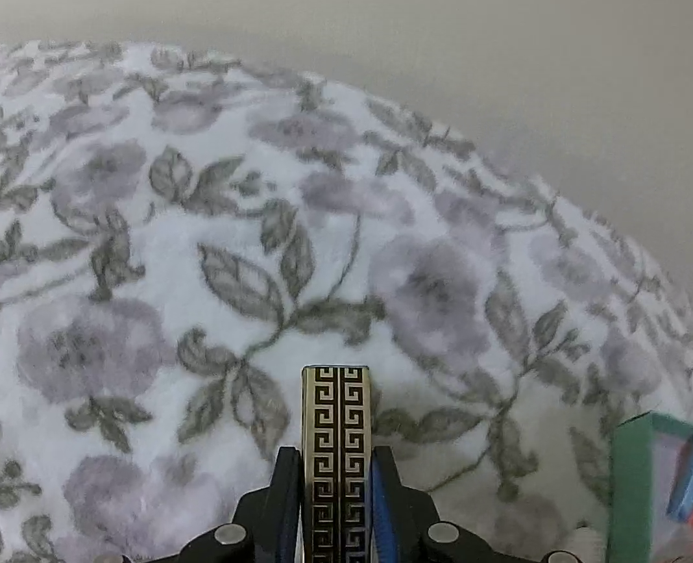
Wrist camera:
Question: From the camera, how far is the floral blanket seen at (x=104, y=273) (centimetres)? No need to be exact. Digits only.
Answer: 17

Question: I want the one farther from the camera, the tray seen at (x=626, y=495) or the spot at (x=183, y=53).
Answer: spot at (x=183, y=53)

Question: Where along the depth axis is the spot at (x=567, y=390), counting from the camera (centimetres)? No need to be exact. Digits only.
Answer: 19

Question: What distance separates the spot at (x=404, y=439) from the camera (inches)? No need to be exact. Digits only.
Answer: 6

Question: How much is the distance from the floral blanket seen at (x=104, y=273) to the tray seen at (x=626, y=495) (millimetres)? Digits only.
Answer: 288

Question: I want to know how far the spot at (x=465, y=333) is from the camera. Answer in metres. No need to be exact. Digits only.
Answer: 0.19

